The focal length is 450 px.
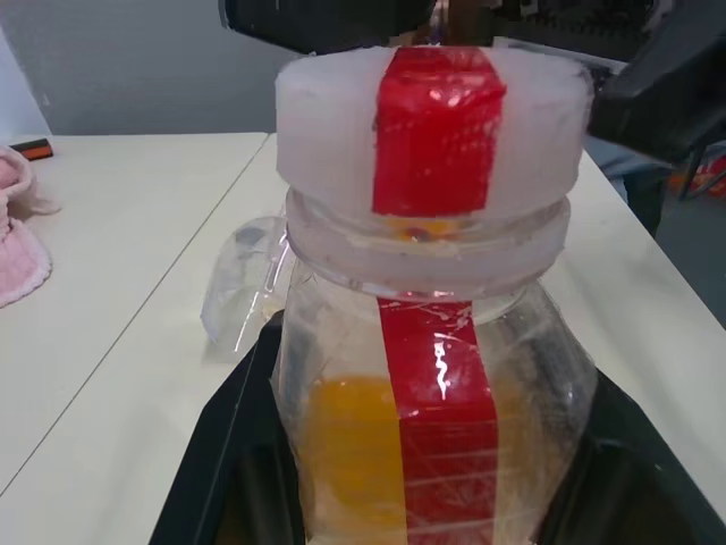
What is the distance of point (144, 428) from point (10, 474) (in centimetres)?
6.7

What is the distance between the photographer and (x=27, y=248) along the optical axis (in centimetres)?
40.0

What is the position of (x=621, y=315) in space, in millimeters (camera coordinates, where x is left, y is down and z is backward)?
(-175, 29, -305)

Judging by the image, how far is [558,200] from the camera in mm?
62

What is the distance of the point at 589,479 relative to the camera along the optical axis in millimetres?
61

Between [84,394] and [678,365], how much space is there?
363 mm

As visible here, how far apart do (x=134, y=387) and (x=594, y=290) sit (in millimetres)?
320

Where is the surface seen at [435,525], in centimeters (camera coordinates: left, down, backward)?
(-1.0, 3.5, -6.2)

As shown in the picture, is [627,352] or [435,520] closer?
[435,520]

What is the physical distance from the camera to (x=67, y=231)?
432 mm

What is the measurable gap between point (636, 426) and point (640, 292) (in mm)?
305

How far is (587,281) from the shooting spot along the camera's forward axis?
0.334 meters

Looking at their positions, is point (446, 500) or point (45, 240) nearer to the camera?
point (446, 500)

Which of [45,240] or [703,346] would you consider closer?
[703,346]

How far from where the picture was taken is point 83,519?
21.0 cm

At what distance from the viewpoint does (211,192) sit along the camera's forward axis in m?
0.484

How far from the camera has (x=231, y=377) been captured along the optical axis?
0.069 meters

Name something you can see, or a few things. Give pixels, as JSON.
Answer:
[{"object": "clear bottle", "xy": [437, 399]}]
